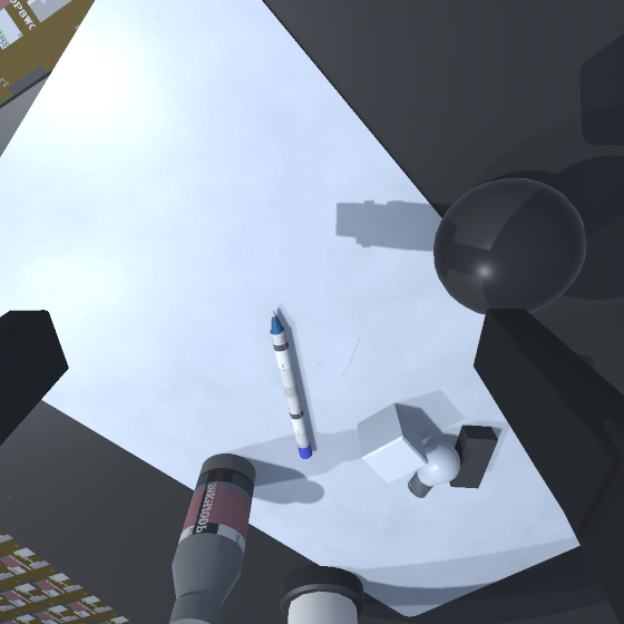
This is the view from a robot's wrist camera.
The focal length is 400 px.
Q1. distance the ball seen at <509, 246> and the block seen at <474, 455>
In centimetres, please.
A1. 20.2 cm

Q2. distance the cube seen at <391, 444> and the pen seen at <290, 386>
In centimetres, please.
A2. 8.2 cm

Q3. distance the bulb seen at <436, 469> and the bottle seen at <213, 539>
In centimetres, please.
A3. 16.7 cm

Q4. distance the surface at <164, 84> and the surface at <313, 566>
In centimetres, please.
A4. 44.4 cm

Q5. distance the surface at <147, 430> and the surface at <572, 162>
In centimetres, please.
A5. 34.7 cm

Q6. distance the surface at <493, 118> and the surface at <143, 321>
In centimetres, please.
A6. 24.7 cm

